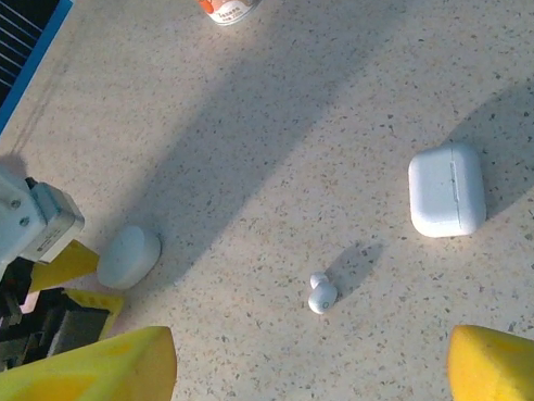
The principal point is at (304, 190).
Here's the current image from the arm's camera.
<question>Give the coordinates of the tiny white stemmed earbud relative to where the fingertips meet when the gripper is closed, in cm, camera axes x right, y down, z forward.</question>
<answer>(1.0, 3.4, 18.4)</answer>
